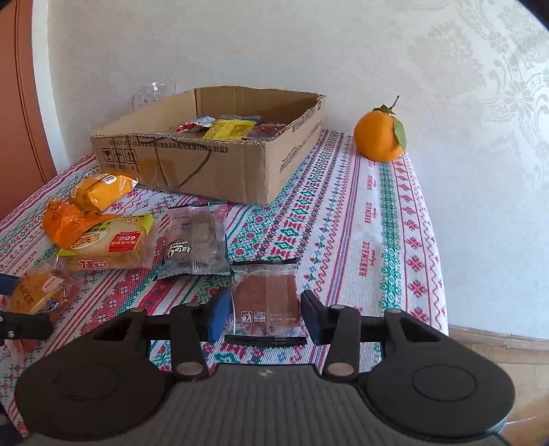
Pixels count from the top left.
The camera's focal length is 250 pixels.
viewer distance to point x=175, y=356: 60 millimetres
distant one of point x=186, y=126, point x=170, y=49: point x=170, y=49
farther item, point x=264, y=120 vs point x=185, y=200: point x=264, y=120
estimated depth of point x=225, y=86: 404 millimetres
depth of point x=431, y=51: 276 millimetres
